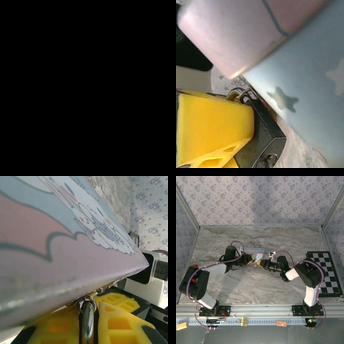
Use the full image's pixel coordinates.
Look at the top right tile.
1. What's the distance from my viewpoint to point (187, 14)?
roughly 6.6 centimetres
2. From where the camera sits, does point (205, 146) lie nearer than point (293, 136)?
yes
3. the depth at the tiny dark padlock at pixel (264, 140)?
roughly 10.3 centimetres
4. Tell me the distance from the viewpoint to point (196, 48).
roughly 18.7 centimetres
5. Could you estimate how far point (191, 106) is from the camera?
roughly 11.5 centimetres
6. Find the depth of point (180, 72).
roughly 18.4 centimetres
